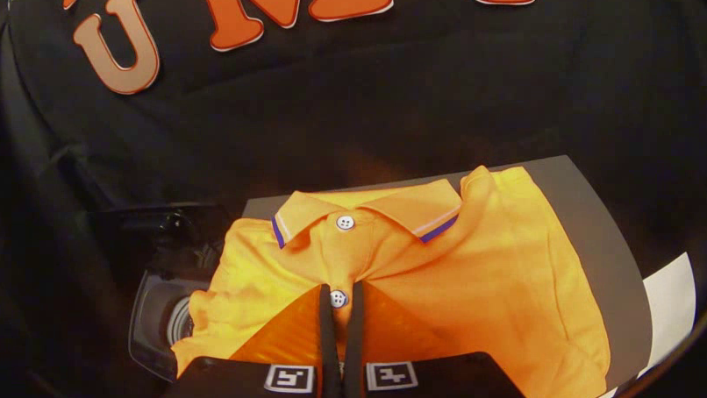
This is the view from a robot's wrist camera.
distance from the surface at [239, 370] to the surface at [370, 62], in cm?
57.5 centimeters
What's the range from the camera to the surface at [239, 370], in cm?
6.8 centimeters
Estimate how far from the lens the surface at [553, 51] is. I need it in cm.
44.1 centimeters
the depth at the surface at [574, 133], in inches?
23.8 inches
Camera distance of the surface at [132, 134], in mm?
652 millimeters
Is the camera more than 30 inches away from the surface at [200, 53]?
nope
